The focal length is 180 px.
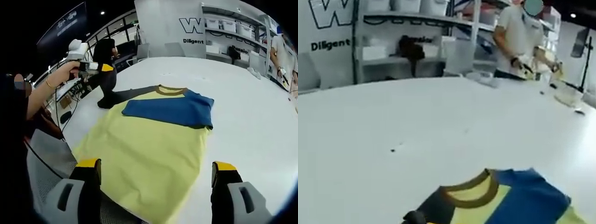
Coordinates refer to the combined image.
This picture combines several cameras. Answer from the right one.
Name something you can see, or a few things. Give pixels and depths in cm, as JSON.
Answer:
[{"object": "person", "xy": [518, 35], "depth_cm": 138.5}]

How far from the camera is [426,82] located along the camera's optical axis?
97.7 centimetres

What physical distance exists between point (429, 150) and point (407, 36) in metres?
2.506

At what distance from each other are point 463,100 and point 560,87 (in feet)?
4.840

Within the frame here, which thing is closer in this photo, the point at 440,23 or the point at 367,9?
the point at 367,9

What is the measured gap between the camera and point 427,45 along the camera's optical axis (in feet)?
7.605

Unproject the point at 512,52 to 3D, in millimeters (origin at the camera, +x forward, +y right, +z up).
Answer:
(1393, 545, 493)

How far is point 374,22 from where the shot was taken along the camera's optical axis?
218.6 centimetres

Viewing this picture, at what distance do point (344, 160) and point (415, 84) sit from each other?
2.091 ft

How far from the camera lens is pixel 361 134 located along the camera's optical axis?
44.8 centimetres

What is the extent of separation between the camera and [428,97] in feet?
2.528

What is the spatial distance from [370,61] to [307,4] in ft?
4.191

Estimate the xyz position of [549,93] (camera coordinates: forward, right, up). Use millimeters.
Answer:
(1374, 869, 192)

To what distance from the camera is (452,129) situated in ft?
1.759

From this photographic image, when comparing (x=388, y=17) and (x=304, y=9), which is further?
(x=388, y=17)

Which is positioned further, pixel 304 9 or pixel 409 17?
pixel 409 17

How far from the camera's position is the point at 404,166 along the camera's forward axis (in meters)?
0.363

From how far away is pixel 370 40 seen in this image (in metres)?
1.923
